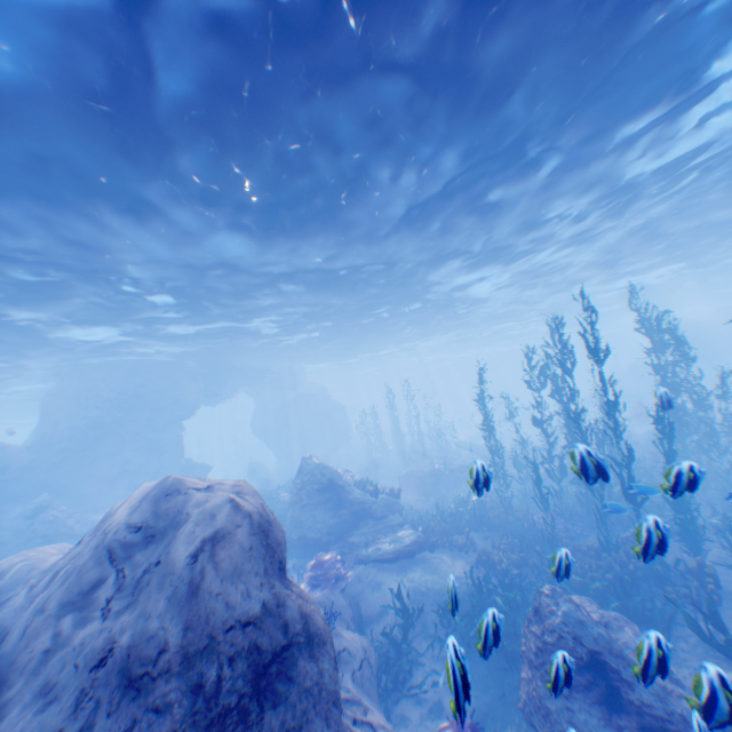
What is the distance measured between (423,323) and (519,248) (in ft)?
45.2

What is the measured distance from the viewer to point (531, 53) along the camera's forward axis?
7461 millimetres

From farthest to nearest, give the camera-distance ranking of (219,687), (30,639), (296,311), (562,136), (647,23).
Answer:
(296,311) > (562,136) > (647,23) > (30,639) > (219,687)

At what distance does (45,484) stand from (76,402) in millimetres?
5006

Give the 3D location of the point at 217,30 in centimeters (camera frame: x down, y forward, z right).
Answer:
(-548, 597, -242)

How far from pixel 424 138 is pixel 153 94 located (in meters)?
6.06

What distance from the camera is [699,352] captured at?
34812 millimetres

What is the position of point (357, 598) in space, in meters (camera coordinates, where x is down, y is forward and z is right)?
(7.22, 11.36, -0.27)

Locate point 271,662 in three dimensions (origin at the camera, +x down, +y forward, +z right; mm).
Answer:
(3605, 4445, -1146)

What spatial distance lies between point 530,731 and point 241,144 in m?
13.8

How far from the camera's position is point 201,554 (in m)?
4.73

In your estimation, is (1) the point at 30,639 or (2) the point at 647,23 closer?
(1) the point at 30,639

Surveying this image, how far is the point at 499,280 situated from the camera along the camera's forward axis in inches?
911

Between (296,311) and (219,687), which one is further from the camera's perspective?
(296,311)

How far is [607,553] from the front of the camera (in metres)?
11.1

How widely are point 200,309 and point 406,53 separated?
14.9 m

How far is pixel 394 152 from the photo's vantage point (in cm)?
963

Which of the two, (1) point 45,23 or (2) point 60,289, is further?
(2) point 60,289

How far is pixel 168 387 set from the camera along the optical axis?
27781mm

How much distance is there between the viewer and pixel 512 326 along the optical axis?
42.7m

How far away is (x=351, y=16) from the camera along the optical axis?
6.14 metres

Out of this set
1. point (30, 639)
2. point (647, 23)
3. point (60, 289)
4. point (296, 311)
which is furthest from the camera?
point (296, 311)

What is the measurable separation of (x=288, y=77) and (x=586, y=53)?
20.5ft
